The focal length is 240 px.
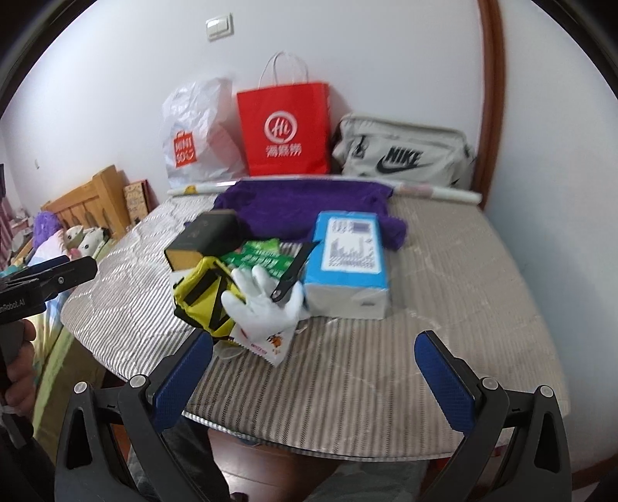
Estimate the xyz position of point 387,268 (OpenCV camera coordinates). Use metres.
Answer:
(0.110, 0.007, 0.346)

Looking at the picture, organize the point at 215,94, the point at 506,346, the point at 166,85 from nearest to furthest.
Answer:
the point at 506,346 → the point at 215,94 → the point at 166,85

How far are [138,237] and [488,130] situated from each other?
1022 millimetres

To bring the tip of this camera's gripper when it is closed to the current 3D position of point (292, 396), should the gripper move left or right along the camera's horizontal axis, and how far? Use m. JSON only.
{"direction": "left", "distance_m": 0.022}

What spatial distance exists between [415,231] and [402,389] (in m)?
0.30

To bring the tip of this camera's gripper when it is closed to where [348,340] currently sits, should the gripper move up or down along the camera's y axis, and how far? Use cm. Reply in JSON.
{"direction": "down", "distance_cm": 4.9}

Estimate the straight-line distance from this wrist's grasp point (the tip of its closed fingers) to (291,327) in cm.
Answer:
12.9

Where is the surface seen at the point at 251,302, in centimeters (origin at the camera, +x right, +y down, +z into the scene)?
(-6.5, 4.1, 24.2)

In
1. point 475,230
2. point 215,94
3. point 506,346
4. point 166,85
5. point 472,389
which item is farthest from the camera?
point 166,85

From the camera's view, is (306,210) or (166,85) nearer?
(306,210)

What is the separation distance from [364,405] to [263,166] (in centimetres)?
62.5

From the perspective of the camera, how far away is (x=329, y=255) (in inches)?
10.93

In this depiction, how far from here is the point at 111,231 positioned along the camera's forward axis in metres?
0.90

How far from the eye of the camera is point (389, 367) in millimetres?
228

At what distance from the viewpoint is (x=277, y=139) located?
56.4 cm

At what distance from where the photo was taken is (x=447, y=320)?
26.4 centimetres

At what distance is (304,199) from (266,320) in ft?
1.19

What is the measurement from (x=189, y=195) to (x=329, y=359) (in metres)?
0.63

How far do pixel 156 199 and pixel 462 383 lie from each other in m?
1.15

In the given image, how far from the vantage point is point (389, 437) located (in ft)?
0.56

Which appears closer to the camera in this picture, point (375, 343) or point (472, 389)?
point (472, 389)

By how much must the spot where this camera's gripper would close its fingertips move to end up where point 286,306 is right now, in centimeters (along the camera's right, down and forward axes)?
(-3.1, 0.8, 11.8)

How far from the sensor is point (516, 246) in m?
0.47

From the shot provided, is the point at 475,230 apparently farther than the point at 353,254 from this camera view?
Yes

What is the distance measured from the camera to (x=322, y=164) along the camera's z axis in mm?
598

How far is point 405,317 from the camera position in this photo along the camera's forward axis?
0.28 metres

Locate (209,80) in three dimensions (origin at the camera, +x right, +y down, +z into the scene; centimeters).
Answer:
(-28.9, -50.7, 46.3)
